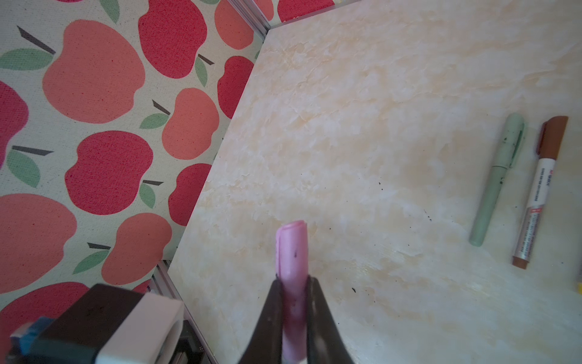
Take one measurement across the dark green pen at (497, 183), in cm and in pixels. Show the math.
Actual size ≈ 13.8 cm
Edge pixels: (478, 246), (519, 114)
Apparent size = sqrt((519 - 478)^2 + (246 - 114)^2) = 138 px
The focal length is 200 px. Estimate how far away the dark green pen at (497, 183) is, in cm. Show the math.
Depth = focal length * actual size / apparent size = 200 * 13.8 / 138 = 20.0 cm
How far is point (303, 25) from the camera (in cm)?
51.3
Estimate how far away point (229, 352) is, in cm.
35.3
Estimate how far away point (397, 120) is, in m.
0.300
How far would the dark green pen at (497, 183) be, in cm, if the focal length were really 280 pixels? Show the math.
Depth = focal length * actual size / apparent size = 280 * 13.8 / 138 = 28.0 cm
